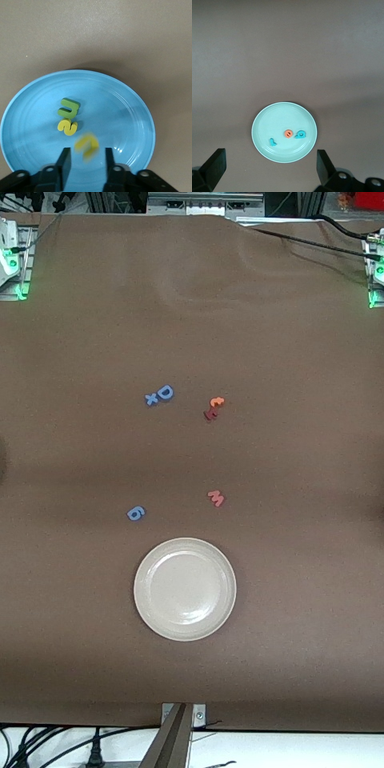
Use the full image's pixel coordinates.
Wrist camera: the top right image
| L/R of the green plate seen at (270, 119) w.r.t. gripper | left |
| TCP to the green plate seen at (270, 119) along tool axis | 31.2 cm |
